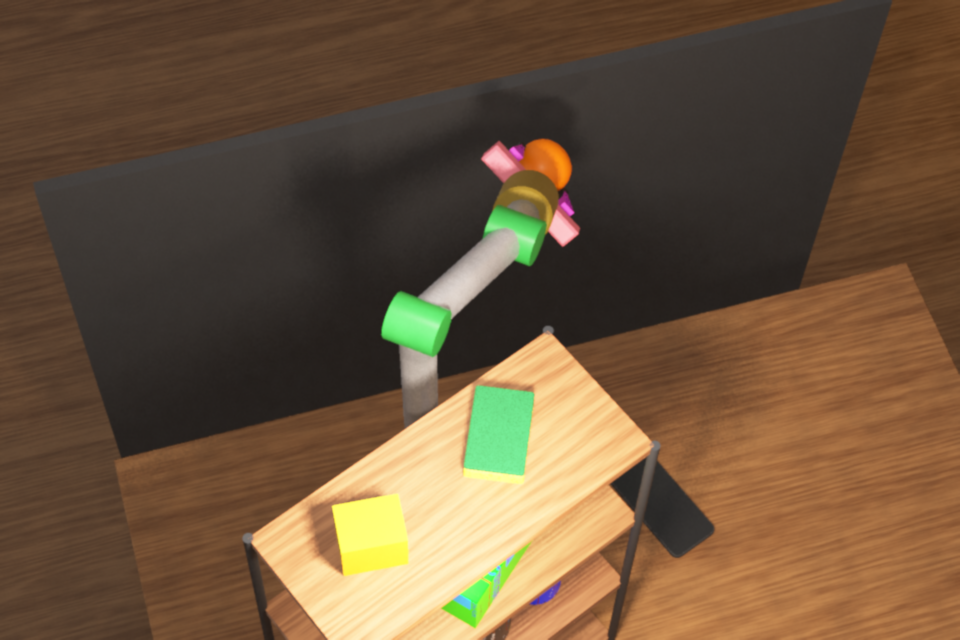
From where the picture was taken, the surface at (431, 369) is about 2.16 metres away.
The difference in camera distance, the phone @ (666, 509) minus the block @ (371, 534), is 0.71 metres.
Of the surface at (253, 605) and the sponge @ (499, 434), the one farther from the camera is the surface at (253, 605).
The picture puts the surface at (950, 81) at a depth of 3.95 metres.
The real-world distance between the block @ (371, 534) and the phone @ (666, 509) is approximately 0.80 metres.
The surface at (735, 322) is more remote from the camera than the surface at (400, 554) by 0.85 metres.
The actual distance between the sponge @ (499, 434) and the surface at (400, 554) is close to 0.17 metres.
